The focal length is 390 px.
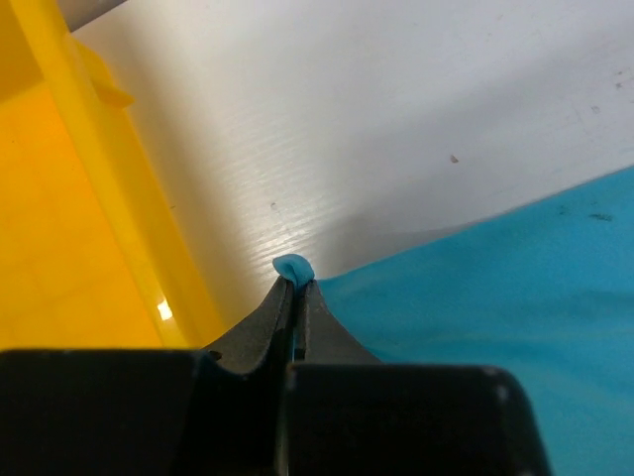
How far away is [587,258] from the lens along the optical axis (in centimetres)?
18.0

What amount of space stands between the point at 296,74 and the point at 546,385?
197 millimetres

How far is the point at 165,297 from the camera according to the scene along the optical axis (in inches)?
5.78

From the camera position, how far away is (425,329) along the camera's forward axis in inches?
7.49

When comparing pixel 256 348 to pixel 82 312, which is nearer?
pixel 256 348

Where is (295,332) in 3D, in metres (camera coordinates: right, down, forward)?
(-0.005, 0.022, 0.091)

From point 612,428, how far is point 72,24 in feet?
1.118

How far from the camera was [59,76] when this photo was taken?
0.142m

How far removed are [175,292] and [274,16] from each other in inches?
5.55

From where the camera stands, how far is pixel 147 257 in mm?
147

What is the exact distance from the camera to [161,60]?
0.650ft

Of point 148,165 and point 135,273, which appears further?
point 148,165

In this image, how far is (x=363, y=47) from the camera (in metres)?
0.188

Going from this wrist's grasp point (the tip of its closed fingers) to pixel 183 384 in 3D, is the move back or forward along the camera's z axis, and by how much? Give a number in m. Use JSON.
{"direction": "back", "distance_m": 0.116}

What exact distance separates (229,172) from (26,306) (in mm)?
129

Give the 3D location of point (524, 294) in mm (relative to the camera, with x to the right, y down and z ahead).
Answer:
(100, 26, 184)

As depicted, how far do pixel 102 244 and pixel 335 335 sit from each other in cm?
15.6

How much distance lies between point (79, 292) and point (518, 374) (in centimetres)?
22.5

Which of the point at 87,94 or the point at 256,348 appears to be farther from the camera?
the point at 87,94

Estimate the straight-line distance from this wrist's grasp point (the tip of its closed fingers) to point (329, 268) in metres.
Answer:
0.051

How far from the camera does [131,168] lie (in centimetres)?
17.0

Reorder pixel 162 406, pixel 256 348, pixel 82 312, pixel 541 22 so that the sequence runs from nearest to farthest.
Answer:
pixel 162 406 < pixel 256 348 < pixel 541 22 < pixel 82 312

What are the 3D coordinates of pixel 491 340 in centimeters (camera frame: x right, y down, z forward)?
(8.6, 4.9, 18.8)

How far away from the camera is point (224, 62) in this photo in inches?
7.68

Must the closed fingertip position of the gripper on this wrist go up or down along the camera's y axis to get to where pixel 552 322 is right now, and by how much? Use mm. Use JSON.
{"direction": "down", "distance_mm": 22}

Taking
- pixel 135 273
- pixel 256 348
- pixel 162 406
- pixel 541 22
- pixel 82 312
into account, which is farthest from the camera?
pixel 82 312

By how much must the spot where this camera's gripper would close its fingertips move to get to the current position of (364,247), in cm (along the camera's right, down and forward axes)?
(3.0, -1.4, 4.7)
